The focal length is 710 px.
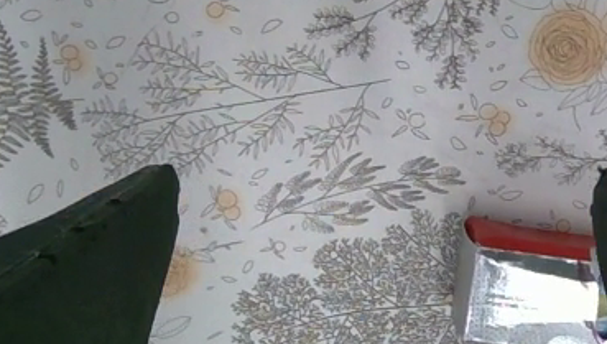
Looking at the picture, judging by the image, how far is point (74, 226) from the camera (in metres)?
0.111

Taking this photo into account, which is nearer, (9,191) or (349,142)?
(349,142)

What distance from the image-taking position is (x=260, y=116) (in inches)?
14.51

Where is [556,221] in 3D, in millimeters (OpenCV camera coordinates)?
(133, 26, 361)

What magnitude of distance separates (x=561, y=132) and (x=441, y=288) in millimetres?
103

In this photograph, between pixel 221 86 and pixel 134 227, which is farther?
pixel 221 86

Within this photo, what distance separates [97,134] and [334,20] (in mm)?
136

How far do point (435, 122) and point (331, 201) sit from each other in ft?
0.222

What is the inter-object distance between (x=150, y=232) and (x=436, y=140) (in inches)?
9.54

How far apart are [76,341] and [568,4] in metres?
0.302

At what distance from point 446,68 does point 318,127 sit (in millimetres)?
72

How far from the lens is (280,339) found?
15.43 inches

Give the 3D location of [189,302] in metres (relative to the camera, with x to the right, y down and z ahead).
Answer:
(-0.058, 0.067, 0.394)

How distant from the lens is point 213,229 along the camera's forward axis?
384 millimetres

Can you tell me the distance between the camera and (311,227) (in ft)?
1.238

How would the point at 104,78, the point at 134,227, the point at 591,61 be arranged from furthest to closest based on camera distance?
the point at 104,78, the point at 591,61, the point at 134,227

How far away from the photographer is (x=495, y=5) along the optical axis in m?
0.342

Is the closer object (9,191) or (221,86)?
(221,86)

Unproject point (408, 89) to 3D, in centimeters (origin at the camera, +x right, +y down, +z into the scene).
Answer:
(5.4, -4.2, 35.6)

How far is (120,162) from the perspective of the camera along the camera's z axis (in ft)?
1.255

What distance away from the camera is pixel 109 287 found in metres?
0.121

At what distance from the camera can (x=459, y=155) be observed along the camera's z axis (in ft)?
1.182

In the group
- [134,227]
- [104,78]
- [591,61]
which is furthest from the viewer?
[104,78]
